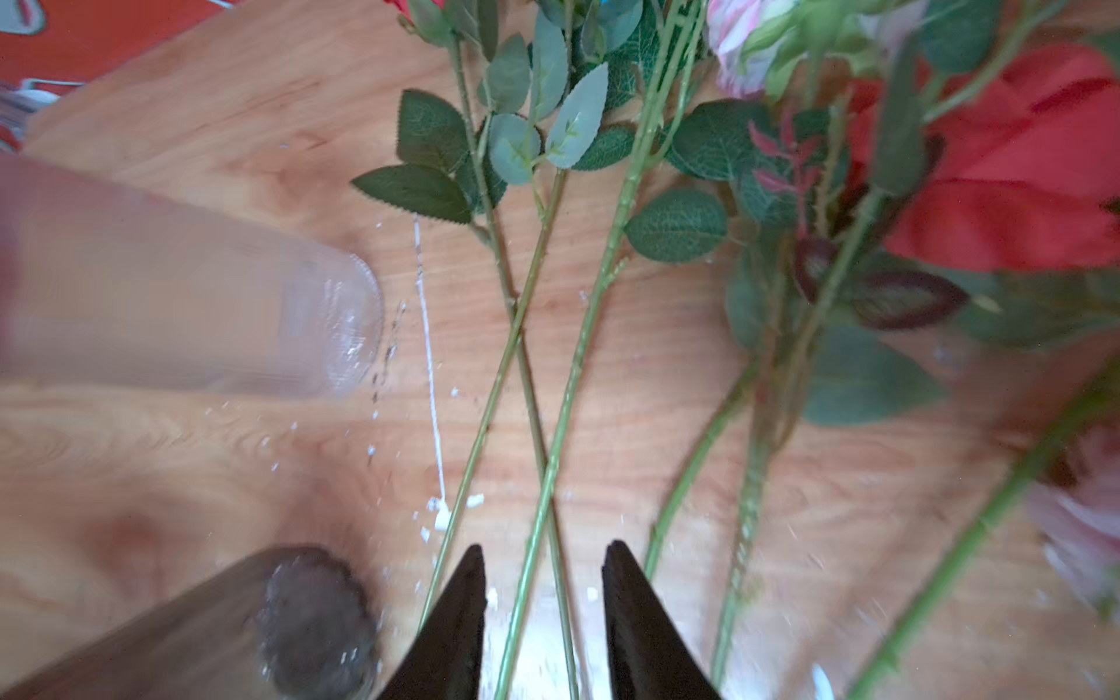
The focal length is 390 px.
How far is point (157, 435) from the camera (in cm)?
29.8
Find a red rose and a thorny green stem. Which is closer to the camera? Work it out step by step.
Red rose: at (1009, 205), depth ~ 10.3 cm
Thorny green stem: at (923, 604), depth ~ 13.5 cm
Depths: 10.3 < 13.5
Answer: red rose
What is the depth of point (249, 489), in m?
0.257
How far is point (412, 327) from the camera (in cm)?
22.6
